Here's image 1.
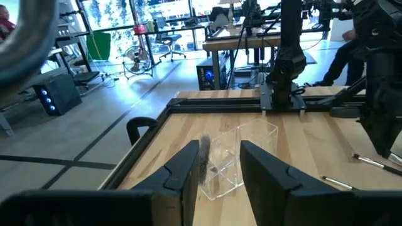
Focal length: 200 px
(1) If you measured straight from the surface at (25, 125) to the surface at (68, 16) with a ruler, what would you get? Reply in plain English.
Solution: The estimated distance from the surface at (68, 16) to the surface at (25, 125) is 2.03 m.
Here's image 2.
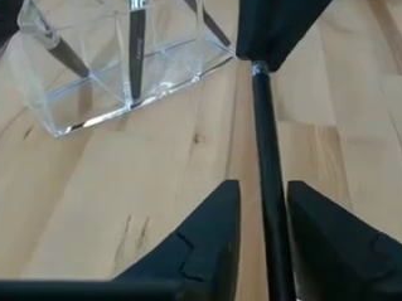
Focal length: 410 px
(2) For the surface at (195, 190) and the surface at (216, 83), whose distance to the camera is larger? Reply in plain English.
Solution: When the surface at (195, 190) and the surface at (216, 83) are compared by camera distance, the farther is the surface at (216, 83).
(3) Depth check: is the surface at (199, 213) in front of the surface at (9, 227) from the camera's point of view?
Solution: Yes.
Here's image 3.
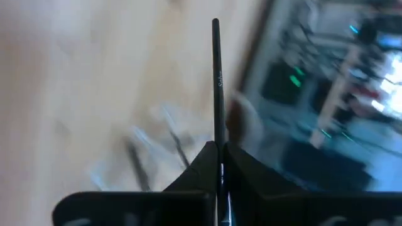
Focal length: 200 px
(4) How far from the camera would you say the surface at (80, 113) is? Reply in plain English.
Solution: From the lens, the surface at (80, 113) is about 0.19 m away.
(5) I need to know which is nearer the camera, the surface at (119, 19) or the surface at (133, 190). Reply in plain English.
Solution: Of the surface at (119, 19) and the surface at (133, 190), the shallower in depth is the surface at (119, 19).
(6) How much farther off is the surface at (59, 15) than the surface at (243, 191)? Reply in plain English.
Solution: Seen from the camera, the surface at (59, 15) lies further off than the surface at (243, 191) by about 0.08 m.
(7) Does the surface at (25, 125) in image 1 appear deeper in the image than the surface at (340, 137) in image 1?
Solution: Yes.
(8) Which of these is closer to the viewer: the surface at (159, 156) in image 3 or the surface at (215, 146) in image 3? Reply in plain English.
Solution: Looking at the surface at (159, 156) in image 3 and the surface at (215, 146) in image 3, the camera sits closer to the surface at (215, 146) in image 3.
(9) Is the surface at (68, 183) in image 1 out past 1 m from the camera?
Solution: Yes.
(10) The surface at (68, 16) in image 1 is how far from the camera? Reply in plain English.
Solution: The distance between the lens and the surface at (68, 16) in image 1 is 3.52 m.
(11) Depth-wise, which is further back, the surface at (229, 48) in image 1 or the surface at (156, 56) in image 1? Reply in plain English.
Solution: Between the surface at (229, 48) in image 1 and the surface at (156, 56) in image 1, the one lying at greater depth is the surface at (156, 56) in image 1.
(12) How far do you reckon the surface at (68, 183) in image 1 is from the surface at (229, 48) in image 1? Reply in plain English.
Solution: The real-world distance between the surface at (68, 183) in image 1 and the surface at (229, 48) in image 1 is approximately 1.78 m.
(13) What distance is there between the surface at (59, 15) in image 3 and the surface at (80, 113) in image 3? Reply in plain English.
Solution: A straight line from the surface at (59, 15) in image 3 to the surface at (80, 113) in image 3 would be 0.08 m long.
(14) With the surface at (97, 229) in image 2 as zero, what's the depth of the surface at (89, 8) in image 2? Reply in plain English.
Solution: Seen from the camera, the surface at (89, 8) in image 2 lies further off than the surface at (97, 229) in image 2 by about 0.21 m.
